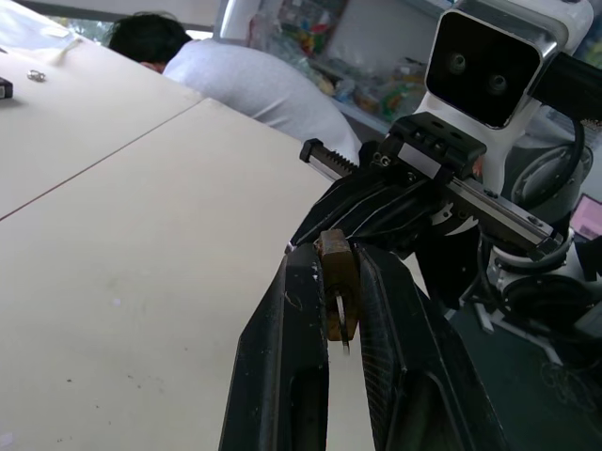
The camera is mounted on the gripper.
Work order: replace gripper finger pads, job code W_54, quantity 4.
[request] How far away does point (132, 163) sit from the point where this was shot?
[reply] 386 mm
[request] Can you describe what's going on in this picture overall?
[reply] Two black robot grippers meet over a pale tabletop, with a small brownish-gold item held between the fingers of the nearer one. Behind the table, someone in a light top is bent over, and shelves filled with assorted items are visible.
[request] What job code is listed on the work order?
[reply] Job code W_54
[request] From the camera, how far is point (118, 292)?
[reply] 256 mm
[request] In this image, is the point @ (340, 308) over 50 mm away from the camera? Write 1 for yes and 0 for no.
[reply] 1
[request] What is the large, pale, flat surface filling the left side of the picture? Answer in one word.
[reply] Table
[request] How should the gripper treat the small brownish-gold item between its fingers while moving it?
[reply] Keep a firm, steady grip on it and move slowly so it doesn't slip out or bump the other gripper.
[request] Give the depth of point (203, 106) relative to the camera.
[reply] 605 mm
